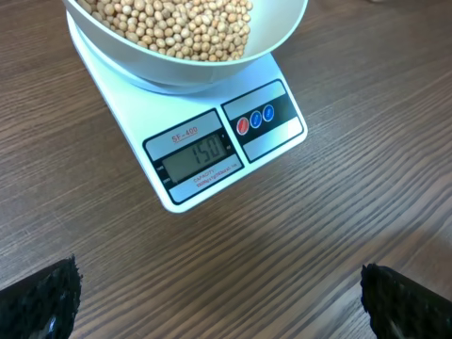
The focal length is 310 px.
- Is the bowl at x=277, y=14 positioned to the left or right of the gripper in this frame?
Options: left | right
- right
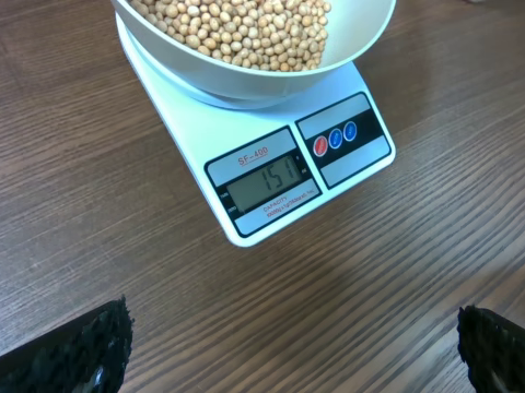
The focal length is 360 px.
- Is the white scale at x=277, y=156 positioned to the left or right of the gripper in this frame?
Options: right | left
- left
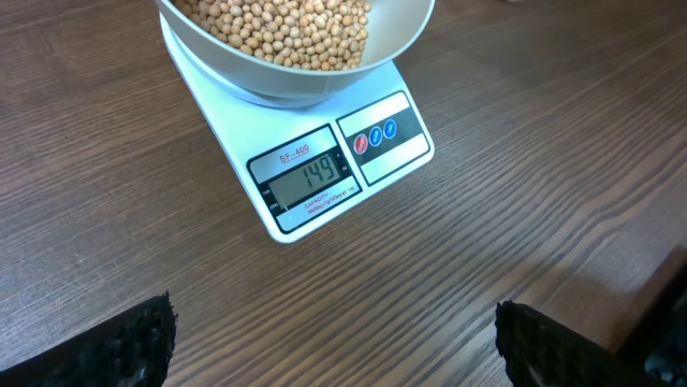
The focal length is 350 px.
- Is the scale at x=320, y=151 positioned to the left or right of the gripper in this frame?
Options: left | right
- left
